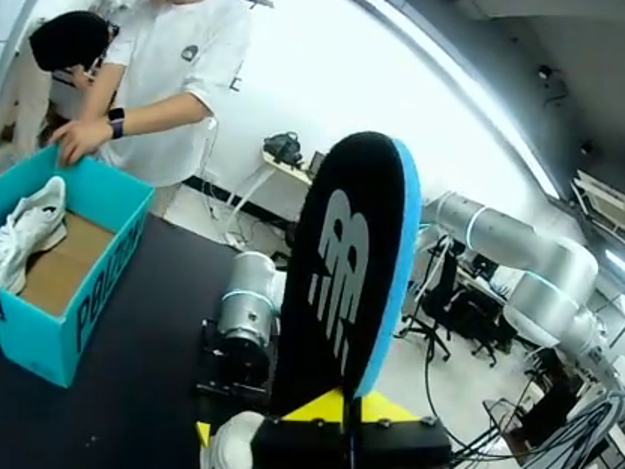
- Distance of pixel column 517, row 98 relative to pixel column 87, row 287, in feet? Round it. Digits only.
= 14
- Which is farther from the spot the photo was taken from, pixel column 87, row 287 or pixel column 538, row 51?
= pixel column 538, row 51
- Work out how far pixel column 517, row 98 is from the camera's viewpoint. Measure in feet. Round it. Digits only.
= 10
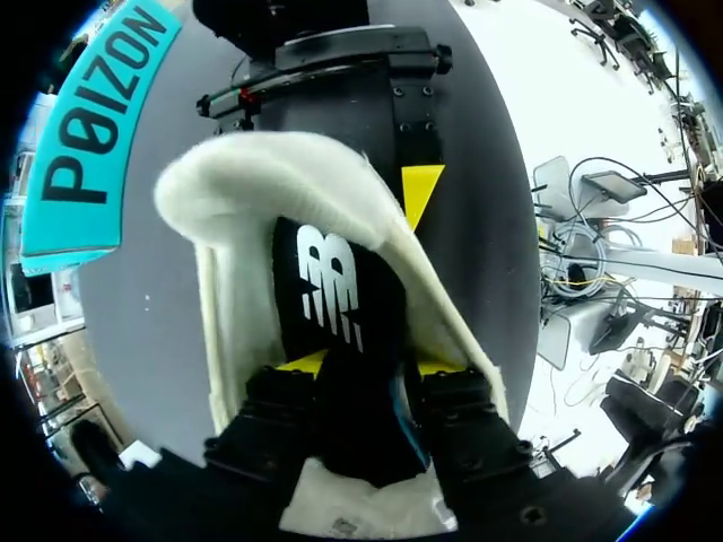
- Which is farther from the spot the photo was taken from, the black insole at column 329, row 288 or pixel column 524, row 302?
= pixel column 524, row 302
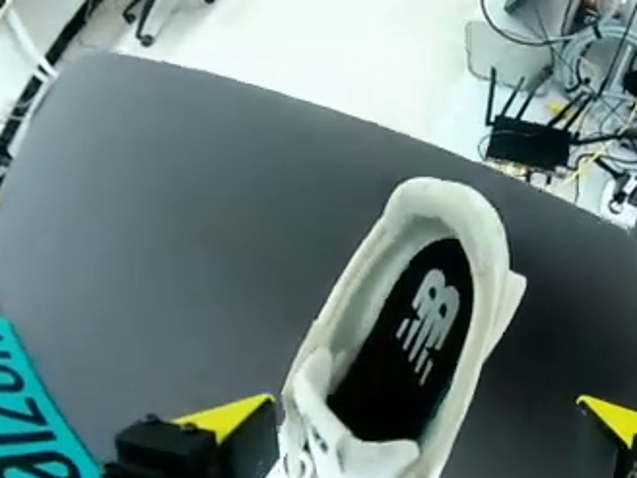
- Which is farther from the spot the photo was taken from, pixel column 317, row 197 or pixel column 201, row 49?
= pixel column 201, row 49
